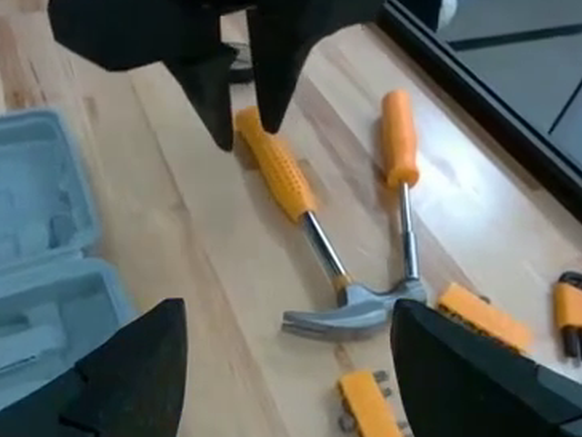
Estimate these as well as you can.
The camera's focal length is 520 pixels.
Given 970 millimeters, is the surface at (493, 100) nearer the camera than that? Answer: yes
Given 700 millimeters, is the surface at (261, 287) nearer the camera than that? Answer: yes
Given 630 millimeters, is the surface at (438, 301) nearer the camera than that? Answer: yes
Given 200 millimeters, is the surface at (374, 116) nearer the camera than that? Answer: no
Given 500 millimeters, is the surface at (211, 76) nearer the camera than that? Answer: yes
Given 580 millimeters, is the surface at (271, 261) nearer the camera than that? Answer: yes
